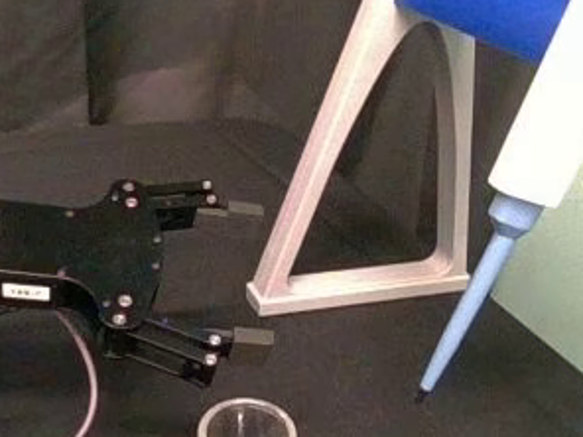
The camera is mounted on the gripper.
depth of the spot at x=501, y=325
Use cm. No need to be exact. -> Approx. 54 centimetres
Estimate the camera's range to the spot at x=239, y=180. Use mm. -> Approx. 704 millimetres
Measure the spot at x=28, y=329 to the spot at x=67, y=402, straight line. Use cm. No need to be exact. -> Approx. 7 centimetres
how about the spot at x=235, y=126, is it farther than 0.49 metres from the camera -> Yes
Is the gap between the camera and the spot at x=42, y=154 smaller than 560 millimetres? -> No
